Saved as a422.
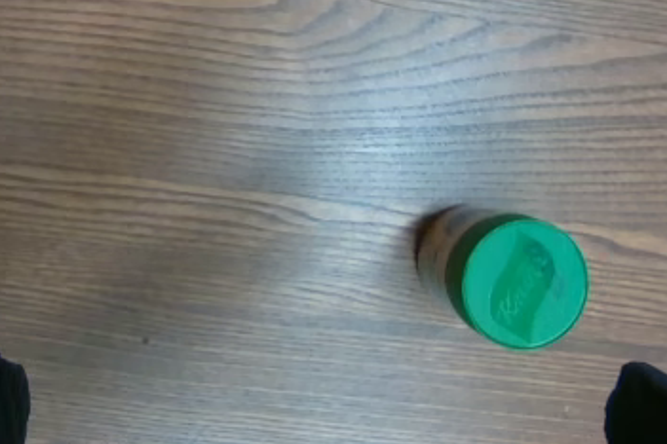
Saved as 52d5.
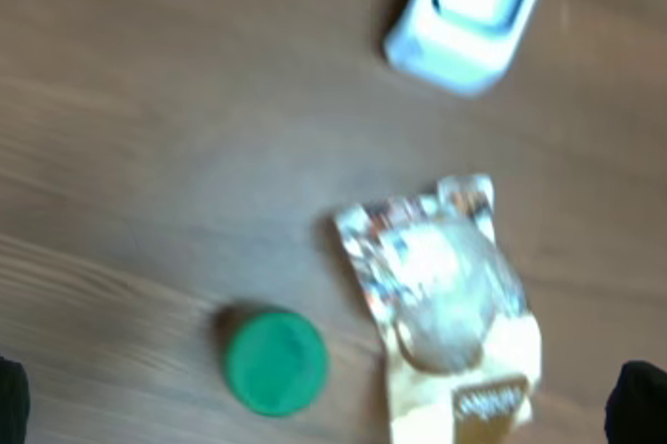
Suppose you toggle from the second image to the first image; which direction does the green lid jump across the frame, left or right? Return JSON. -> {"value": "right"}
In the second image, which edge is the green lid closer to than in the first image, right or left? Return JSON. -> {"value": "left"}
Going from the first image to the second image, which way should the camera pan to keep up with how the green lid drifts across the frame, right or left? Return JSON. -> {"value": "left"}
